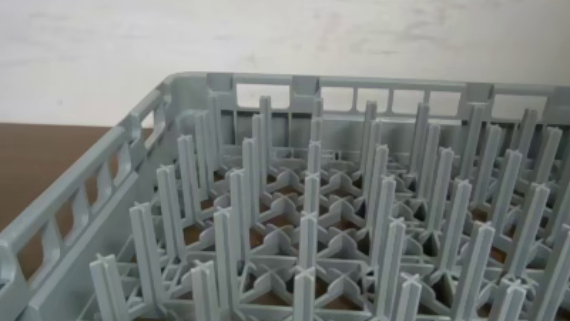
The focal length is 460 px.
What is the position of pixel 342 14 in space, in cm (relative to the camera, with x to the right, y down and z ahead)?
(7.1, -17.7, 57.0)

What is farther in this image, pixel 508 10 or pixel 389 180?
pixel 508 10

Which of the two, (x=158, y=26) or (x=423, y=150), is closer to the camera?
(x=423, y=150)

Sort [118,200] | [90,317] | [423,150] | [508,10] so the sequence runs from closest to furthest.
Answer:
1. [90,317]
2. [118,200]
3. [423,150]
4. [508,10]

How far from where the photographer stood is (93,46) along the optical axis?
0.604m

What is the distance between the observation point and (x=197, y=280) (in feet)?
0.774

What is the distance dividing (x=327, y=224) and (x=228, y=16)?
12.11 inches

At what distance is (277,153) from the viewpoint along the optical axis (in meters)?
0.526

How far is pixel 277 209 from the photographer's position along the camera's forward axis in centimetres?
42.5

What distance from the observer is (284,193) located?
468mm

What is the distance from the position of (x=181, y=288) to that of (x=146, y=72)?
0.367 metres

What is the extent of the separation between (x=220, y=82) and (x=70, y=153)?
0.689 ft

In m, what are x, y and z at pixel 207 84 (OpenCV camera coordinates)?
(-0.087, -0.084, 0.527)

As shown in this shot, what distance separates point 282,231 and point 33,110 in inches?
17.89

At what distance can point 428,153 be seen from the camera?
47.3cm

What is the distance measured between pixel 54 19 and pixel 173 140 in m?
0.252

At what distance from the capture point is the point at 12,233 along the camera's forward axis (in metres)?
0.250

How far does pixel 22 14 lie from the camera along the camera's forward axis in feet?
1.940

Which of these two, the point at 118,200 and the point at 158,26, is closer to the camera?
the point at 118,200

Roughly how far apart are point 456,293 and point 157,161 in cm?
29.3

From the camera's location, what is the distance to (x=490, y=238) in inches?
10.71

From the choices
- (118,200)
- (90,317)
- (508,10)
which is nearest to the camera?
(90,317)

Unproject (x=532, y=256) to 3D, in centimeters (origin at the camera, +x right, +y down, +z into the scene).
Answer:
(19.9, 7.7, 36.1)
